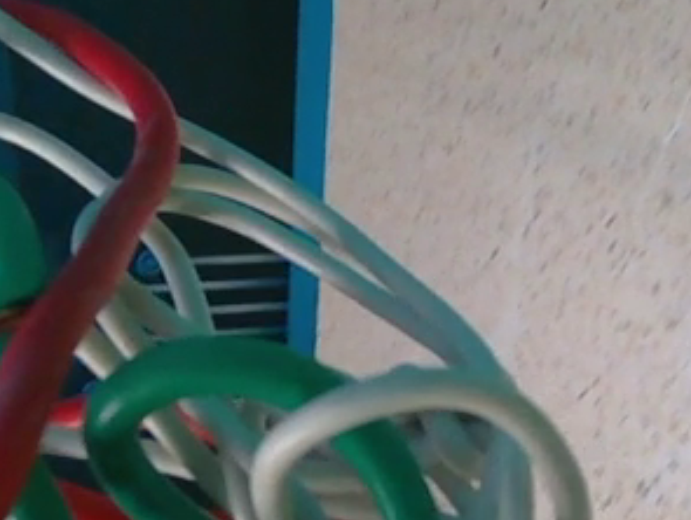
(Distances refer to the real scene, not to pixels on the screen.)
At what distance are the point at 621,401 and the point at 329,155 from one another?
290 millimetres

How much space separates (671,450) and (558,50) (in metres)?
0.145

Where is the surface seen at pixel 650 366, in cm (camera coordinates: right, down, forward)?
(9.7, 3.4, 28.2)

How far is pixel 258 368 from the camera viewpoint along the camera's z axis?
0.067 metres

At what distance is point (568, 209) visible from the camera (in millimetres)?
322

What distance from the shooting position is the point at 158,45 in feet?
1.955

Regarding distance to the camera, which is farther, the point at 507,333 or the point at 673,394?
the point at 507,333

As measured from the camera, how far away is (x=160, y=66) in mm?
599

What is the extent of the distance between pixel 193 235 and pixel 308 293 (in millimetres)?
86

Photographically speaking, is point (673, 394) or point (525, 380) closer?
point (673, 394)

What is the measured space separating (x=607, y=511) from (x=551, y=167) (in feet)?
0.408

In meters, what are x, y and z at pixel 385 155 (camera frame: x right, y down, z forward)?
(0.021, -0.052, 0.469)

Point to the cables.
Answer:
(174, 453)

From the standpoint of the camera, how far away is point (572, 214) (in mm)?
321

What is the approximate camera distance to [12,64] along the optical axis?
570 millimetres

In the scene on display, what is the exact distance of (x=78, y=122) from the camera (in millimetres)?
591

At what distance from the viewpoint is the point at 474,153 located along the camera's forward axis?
0.385m

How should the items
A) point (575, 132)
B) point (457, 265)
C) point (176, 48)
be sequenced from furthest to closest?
point (176, 48), point (457, 265), point (575, 132)
